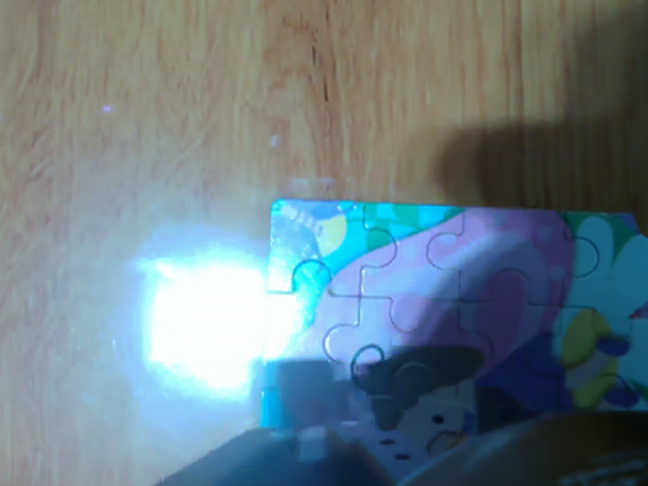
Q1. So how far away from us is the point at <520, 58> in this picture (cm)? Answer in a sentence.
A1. The camera sees the point at <520, 58> at a depth of 23.1 cm.

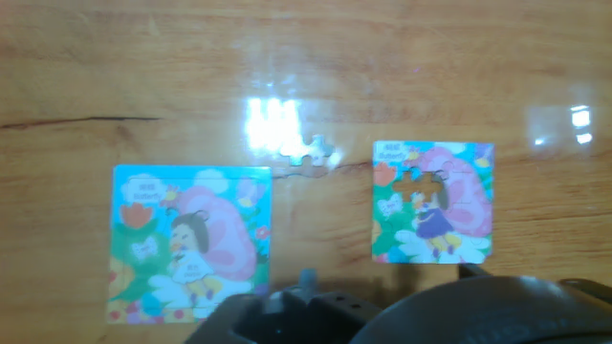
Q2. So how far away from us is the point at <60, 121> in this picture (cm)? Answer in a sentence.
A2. The camera sees the point at <60, 121> at a depth of 41.7 cm.

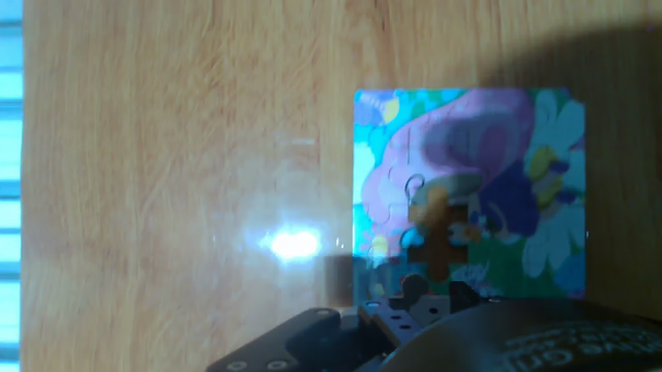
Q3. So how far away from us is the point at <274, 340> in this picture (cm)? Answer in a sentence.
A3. The camera sees the point at <274, 340> at a depth of 11.6 cm.

